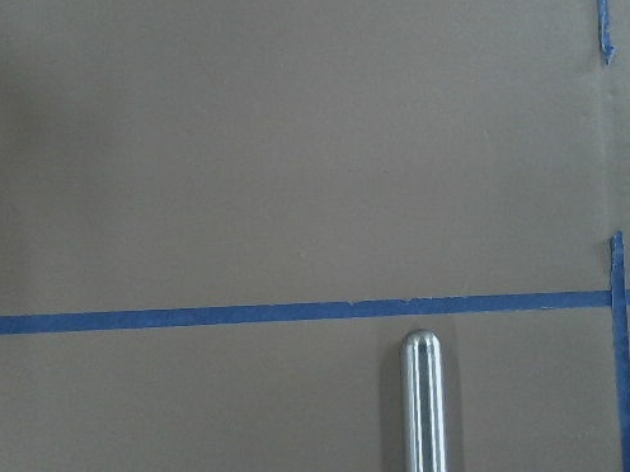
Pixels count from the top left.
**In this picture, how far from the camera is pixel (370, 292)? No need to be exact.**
14 in

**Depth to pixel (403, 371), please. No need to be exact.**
13 in

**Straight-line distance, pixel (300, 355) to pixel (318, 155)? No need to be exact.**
5 in

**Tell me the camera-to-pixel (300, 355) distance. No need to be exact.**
13 in

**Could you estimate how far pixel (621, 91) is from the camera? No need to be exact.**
14 in

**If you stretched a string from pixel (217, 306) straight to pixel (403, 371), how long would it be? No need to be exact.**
4 in

